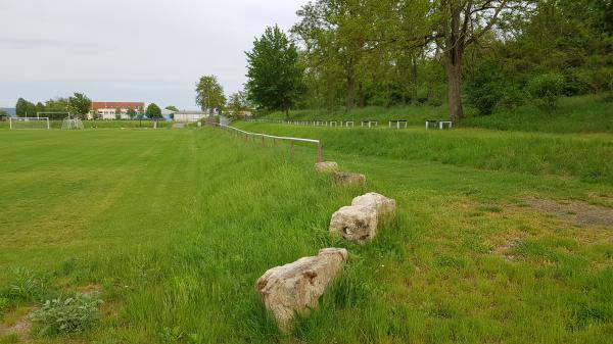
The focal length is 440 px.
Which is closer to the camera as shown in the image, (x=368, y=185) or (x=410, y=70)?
(x=368, y=185)

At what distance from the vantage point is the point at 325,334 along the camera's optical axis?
12.7ft

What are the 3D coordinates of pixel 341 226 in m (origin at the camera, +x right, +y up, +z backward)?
(0.48, -0.73, -6.02)

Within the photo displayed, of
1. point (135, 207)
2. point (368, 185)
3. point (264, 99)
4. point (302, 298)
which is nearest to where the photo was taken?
point (302, 298)

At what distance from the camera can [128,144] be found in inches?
1287

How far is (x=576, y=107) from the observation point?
19953 millimetres

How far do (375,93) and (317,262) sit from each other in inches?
2268

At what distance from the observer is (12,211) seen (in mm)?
10414

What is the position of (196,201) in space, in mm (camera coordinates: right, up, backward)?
(-2844, -767, -11516)

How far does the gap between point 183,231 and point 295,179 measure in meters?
2.77

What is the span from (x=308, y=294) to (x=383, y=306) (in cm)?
79

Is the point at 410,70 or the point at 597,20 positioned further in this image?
the point at 410,70

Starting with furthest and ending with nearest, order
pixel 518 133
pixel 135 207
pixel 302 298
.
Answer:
pixel 518 133 > pixel 135 207 > pixel 302 298

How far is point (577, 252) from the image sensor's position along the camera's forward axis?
5695 millimetres

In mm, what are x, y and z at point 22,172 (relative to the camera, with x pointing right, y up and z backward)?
(-10627, 0, -16672)

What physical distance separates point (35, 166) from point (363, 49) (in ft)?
55.7

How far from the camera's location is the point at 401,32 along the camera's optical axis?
71.1 ft

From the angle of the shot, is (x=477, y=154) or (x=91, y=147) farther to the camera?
(x=91, y=147)

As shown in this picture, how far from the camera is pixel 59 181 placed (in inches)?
587

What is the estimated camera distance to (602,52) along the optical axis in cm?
2011

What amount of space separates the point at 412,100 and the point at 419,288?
42886mm

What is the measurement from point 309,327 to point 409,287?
4.72 ft

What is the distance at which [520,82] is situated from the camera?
2534cm
